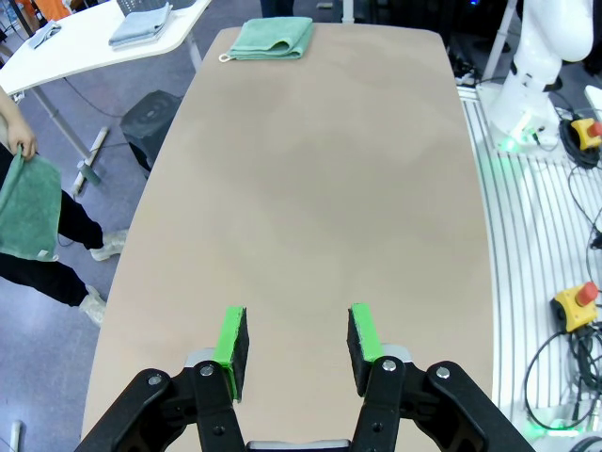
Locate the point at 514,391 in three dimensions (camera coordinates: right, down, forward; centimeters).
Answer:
(39.3, 28.3, 48.4)

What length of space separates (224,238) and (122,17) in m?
1.11

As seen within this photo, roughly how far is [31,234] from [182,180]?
673 mm

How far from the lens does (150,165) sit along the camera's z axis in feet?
4.55

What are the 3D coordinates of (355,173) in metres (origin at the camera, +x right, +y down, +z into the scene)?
(0.094, -0.100, 0.551)

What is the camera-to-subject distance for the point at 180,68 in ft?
7.05

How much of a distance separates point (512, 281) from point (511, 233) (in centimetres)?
10.7

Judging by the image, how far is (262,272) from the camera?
0.49 m

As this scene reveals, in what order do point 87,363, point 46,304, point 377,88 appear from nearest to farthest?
point 377,88
point 87,363
point 46,304

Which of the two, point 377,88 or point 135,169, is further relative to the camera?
point 135,169

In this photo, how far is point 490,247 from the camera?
24.02 inches

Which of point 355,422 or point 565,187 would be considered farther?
point 565,187

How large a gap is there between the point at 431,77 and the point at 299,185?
39.8 centimetres

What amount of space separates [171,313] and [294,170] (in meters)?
0.30

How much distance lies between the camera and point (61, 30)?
1111 mm

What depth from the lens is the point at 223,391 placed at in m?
0.09

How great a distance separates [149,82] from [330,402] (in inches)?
96.14

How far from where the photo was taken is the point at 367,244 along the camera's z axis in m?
0.49

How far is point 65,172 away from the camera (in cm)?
185.6

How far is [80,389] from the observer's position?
4.010ft

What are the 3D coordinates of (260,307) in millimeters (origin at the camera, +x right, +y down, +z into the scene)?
(-53, 101, 466)

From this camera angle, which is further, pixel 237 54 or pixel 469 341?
pixel 237 54

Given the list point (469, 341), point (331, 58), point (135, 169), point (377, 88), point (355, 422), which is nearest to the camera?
point (355, 422)
